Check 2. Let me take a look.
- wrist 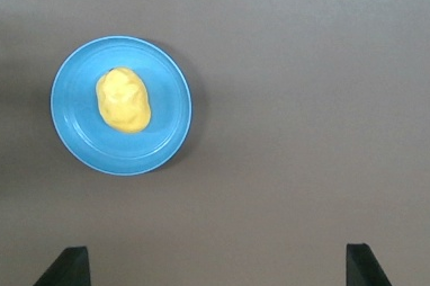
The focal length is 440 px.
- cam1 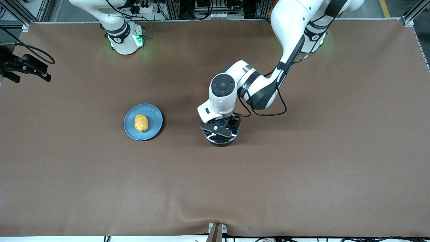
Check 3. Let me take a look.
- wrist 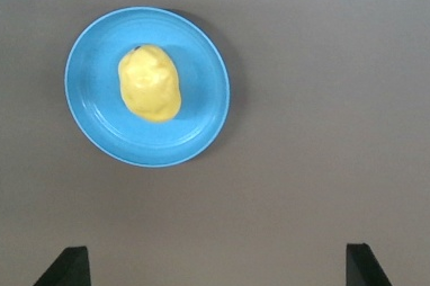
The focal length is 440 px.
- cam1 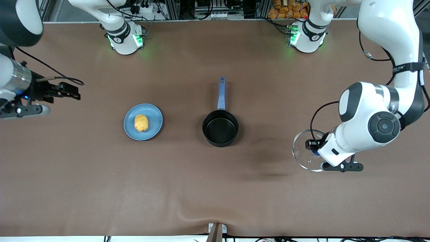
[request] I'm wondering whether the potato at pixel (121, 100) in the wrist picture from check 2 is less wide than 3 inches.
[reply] Yes.
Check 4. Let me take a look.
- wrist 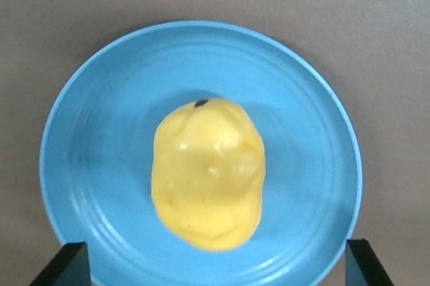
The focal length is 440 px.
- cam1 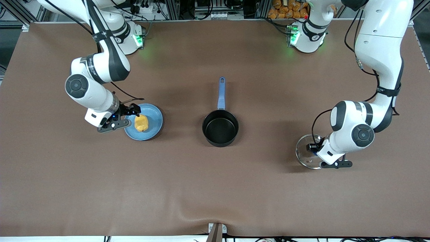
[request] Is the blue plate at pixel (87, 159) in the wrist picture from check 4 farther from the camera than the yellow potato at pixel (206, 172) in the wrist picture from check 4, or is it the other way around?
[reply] blue plate
